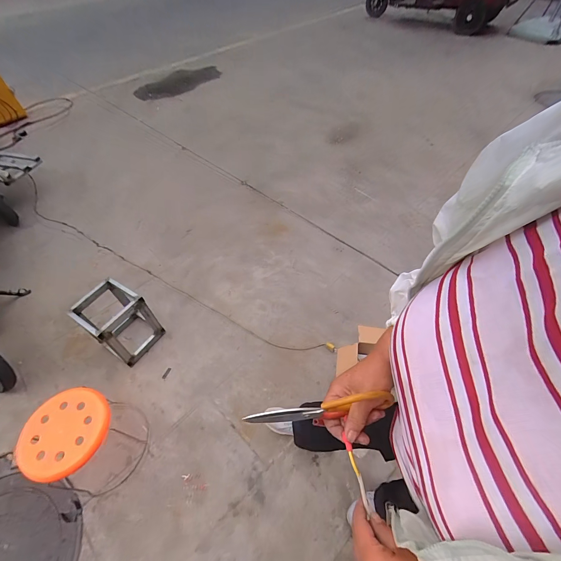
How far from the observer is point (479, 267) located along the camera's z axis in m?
0.25

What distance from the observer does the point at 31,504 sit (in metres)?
1.12

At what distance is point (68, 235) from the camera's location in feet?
7.02

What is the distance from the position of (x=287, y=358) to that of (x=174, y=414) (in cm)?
57.2

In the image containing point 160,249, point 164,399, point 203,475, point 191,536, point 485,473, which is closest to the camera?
point 485,473

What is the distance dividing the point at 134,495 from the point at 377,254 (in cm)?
175.2

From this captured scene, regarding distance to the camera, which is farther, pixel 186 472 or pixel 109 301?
pixel 109 301

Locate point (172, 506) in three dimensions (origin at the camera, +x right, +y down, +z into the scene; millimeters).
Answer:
(-412, 859, 1109)

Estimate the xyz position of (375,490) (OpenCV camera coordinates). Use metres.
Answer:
(0.342, 0.755, 1.049)

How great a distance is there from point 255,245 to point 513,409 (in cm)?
186.3

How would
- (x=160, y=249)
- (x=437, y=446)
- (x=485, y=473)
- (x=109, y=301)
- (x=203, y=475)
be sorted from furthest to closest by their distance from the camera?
(x=160, y=249), (x=109, y=301), (x=203, y=475), (x=437, y=446), (x=485, y=473)

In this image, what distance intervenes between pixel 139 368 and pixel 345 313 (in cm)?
110.5

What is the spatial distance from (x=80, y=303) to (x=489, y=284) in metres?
1.51

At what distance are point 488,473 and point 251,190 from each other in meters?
2.44

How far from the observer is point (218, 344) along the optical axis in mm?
1489

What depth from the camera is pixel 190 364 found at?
4.558 ft

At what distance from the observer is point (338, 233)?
202.0cm

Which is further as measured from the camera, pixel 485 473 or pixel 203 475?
pixel 203 475

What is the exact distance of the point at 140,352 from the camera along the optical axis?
147.5 centimetres

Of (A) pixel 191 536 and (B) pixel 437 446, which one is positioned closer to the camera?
(B) pixel 437 446

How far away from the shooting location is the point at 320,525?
104.8 cm

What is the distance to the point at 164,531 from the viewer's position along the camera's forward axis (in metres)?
1.06

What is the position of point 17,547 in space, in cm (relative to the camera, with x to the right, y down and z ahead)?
(-95.1, 96.6, 105.3)
